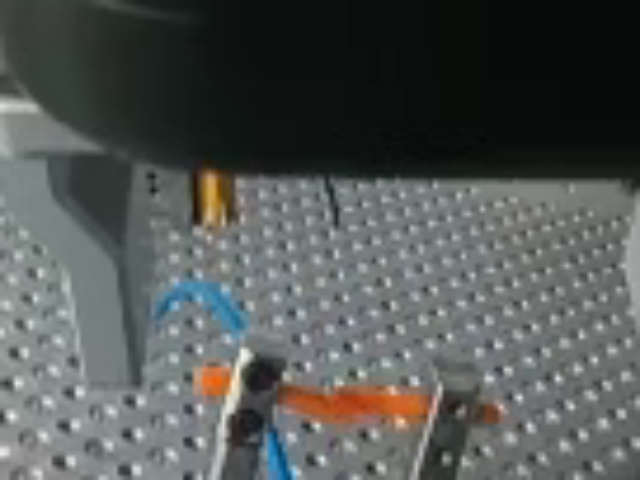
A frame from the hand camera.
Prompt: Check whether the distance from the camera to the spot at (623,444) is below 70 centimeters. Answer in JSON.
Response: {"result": true}

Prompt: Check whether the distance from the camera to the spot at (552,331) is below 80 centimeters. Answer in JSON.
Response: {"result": true}

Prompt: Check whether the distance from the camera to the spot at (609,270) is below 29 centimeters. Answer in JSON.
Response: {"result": false}

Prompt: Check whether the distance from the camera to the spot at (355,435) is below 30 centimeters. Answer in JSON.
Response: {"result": false}

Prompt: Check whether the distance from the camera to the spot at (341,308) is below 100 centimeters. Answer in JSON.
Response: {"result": true}

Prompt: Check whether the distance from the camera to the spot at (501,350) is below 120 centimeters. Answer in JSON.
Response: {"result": true}

